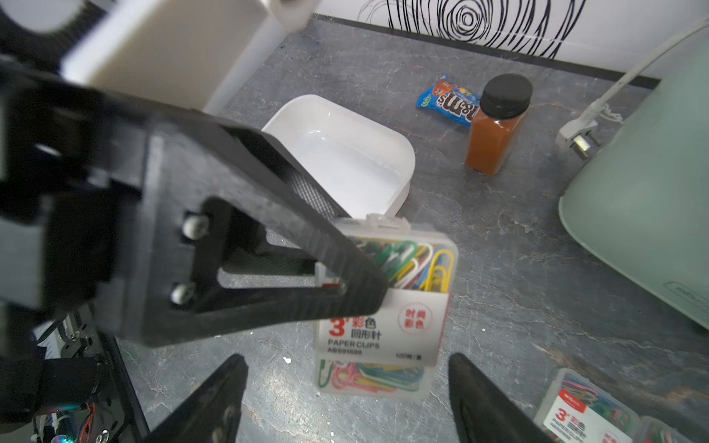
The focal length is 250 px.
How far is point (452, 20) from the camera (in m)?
0.440
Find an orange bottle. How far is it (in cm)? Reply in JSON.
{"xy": [498, 117], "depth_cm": 24.4}
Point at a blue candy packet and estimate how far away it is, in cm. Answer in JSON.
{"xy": [449, 99], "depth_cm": 36.1}
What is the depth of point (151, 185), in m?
0.061
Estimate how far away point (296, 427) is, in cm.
27.8
